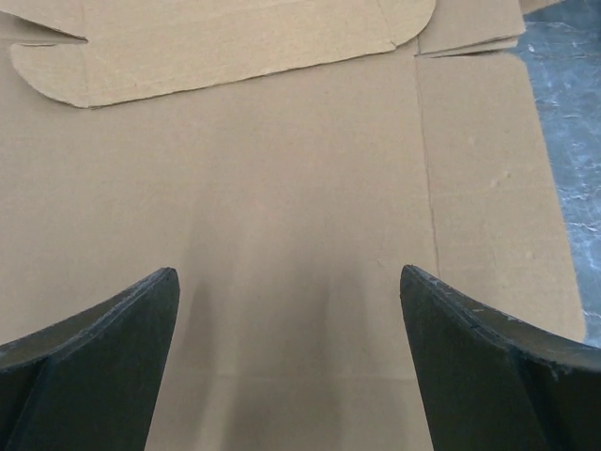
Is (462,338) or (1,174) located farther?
(1,174)

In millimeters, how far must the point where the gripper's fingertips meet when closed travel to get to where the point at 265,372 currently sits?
47

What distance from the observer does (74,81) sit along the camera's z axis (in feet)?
0.725

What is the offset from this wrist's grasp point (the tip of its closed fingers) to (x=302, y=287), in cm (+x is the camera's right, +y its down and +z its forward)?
(0.6, 0.9, 3.5)

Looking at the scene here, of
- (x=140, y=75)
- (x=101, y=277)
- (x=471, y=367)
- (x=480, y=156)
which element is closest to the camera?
(x=471, y=367)

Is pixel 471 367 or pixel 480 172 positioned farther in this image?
pixel 480 172

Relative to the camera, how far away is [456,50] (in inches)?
9.39

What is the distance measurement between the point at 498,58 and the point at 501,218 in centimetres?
9.8

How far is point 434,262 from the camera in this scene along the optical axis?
188mm

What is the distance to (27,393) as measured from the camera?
64mm

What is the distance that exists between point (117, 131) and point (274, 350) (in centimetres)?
14.2

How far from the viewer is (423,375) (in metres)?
0.126

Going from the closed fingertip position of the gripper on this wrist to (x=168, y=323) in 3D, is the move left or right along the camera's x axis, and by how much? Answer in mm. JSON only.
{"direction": "left", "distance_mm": 40}

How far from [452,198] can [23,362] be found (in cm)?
18.2

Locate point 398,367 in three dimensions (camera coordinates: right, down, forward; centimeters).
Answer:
(4.1, 6.0, 17.0)

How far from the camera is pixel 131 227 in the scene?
0.194m

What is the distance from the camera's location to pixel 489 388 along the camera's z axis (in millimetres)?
84

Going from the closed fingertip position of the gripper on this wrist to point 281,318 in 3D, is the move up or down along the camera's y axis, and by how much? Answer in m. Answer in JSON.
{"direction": "down", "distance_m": 0.022}

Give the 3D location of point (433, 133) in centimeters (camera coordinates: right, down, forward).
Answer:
(7.0, -4.9, 21.6)

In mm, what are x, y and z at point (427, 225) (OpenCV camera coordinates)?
(61, 0, 195)

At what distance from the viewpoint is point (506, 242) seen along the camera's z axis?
186mm

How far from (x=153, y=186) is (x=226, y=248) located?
2.02 inches

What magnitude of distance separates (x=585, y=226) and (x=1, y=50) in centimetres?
34.3

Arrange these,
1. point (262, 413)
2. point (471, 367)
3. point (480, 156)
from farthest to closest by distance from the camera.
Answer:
point (480, 156)
point (262, 413)
point (471, 367)

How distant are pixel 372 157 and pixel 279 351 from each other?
0.356 feet

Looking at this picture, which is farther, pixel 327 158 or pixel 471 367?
pixel 327 158

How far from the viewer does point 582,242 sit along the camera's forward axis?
220mm
